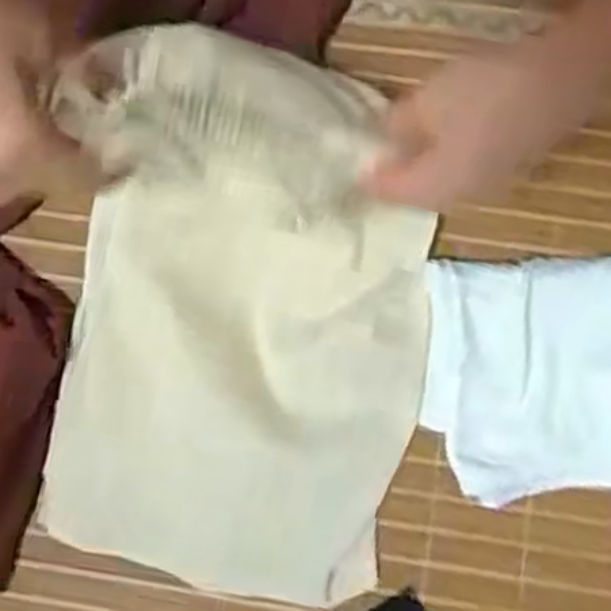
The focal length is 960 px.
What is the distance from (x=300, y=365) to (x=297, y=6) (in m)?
0.246

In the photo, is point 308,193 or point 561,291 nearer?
point 308,193

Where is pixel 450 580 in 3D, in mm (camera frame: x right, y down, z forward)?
(90, 170, 618)

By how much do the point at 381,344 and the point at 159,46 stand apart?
0.793 feet

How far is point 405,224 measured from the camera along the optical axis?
23.72 inches

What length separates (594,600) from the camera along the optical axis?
61.5 centimetres

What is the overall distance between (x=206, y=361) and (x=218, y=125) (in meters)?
0.227

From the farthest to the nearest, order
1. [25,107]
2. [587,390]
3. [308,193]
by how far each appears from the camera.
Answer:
[587,390] → [308,193] → [25,107]

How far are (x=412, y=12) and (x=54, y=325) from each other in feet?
1.049

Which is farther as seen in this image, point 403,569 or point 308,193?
point 403,569

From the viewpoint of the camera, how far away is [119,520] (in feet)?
2.031

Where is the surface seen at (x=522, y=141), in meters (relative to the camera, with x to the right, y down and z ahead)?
(0.148, -0.112, 0.650)

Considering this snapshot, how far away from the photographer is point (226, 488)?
2.016 feet

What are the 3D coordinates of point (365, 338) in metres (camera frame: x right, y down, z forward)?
(0.037, 0.020, 0.604)

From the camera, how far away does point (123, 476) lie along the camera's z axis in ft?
2.036

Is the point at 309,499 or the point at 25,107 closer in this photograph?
the point at 25,107

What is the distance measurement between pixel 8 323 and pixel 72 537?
5.53 inches

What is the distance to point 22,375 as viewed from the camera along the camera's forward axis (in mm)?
614

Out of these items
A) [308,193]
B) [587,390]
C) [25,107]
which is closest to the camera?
[25,107]

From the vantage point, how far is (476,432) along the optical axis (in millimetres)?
596

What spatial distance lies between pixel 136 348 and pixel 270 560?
6.11 inches

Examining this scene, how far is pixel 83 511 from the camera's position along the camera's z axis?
0.620 meters

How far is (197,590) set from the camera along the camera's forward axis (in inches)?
24.33
